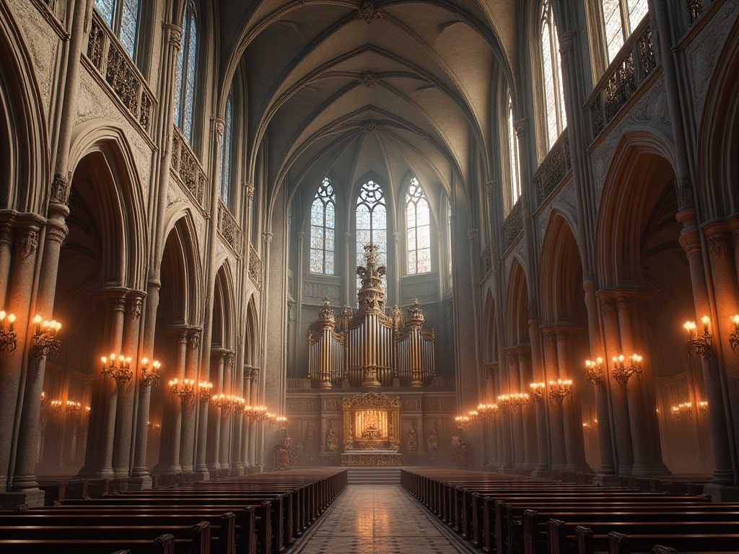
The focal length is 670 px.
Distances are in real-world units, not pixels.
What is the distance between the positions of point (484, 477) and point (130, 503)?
1211 cm

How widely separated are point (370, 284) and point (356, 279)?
389 cm

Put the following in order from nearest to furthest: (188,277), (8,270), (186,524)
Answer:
(186,524)
(8,270)
(188,277)

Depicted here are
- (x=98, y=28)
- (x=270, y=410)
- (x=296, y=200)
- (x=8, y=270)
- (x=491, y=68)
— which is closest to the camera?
(x=8, y=270)

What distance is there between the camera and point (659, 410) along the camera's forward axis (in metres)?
33.8

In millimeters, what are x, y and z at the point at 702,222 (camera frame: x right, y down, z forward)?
(5832, -953, 11766)

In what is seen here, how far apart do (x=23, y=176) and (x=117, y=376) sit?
216 inches

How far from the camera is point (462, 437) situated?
36031 mm

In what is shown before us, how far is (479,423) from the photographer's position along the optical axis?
32750 millimetres

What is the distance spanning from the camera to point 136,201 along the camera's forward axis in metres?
16.0

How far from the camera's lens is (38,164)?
11.4 m

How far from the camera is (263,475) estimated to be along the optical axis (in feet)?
73.6

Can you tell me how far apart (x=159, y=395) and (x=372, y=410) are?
11.9 m

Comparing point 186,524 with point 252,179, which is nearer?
point 186,524

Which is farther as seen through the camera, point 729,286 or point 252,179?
point 252,179

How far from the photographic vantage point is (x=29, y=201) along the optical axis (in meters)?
11.1

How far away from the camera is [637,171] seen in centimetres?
1534

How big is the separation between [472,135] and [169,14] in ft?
62.2

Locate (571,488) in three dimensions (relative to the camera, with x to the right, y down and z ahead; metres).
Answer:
(3.57, 3.75, 11.89)

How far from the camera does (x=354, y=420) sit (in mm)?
36750

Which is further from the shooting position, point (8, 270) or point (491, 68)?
point (491, 68)

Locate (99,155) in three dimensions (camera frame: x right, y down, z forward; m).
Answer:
(-5.92, -2.66, 14.72)

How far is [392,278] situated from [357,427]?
10182 millimetres
